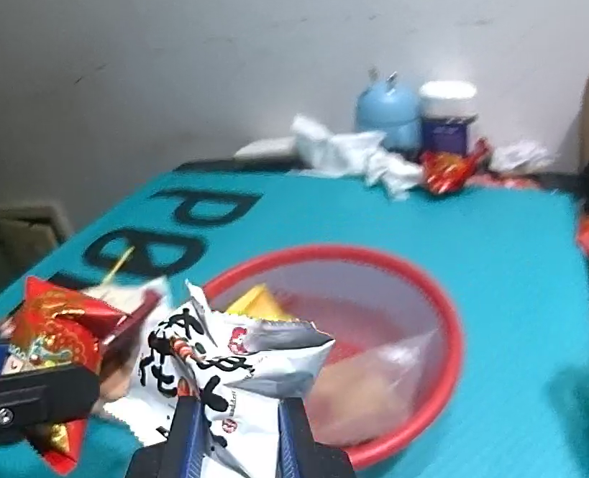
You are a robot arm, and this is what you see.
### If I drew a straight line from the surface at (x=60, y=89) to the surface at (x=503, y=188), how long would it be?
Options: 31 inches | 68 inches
31 inches

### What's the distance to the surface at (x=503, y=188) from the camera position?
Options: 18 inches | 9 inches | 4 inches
18 inches

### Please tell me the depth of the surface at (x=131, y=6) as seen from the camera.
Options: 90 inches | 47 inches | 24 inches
24 inches

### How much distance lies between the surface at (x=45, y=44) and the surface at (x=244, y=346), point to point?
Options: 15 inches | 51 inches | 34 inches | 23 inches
34 inches

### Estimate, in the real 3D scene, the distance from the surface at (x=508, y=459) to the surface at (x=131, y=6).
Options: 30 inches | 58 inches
30 inches

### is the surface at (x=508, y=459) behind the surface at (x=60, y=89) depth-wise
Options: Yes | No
No

